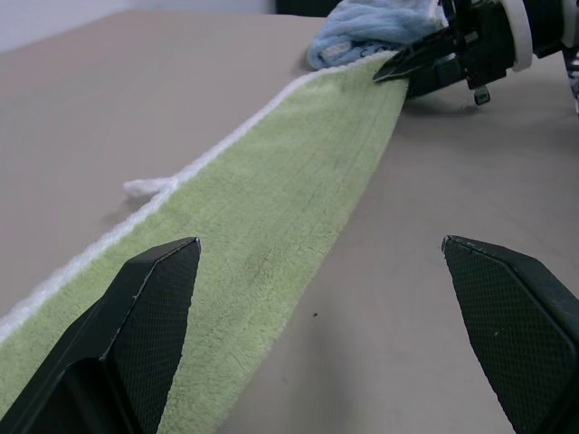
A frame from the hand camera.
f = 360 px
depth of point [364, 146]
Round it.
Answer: 26 cm
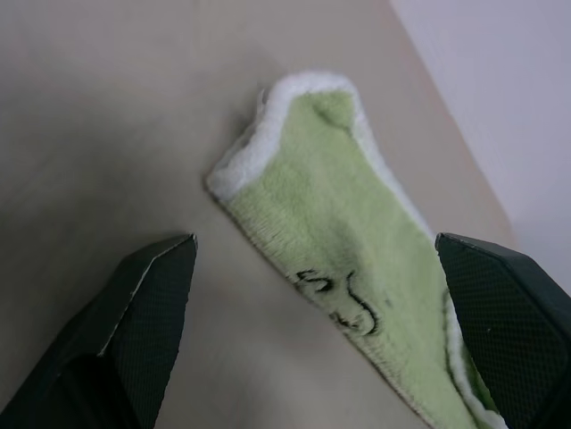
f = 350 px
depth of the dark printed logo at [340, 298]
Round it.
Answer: 13 cm
